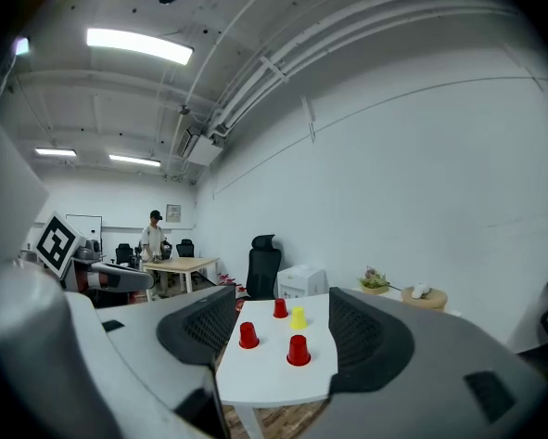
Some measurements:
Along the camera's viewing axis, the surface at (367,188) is 0.92 metres out.
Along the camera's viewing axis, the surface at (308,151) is 1.33 metres out.
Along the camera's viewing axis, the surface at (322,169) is 1.21 metres out.
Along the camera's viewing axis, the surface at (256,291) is 1.42 metres out.
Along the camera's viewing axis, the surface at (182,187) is 4.28 metres out.
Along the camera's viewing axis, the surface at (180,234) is 4.13 metres out.
